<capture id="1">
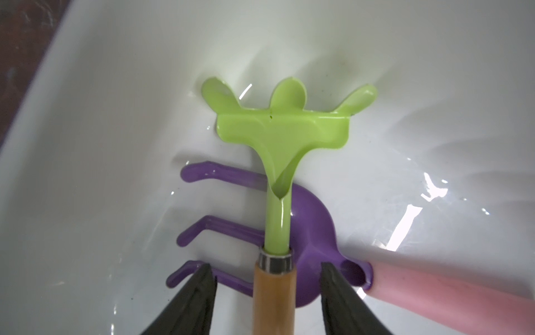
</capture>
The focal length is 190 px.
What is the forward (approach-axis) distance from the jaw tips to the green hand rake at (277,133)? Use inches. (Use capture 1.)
around 1.0 inches
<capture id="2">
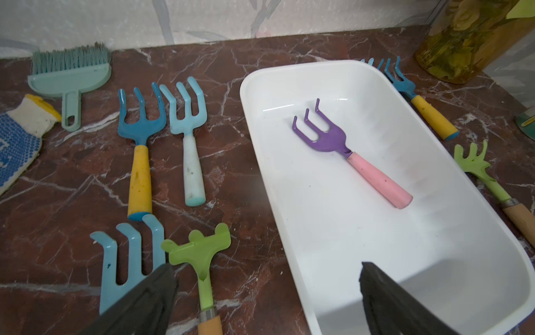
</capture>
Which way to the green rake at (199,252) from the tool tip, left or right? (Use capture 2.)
left
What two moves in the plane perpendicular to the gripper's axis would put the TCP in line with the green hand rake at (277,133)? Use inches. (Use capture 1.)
0.2 inches to the right; 2.4 inches up
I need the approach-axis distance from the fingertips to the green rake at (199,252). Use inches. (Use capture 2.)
around 3.6 inches
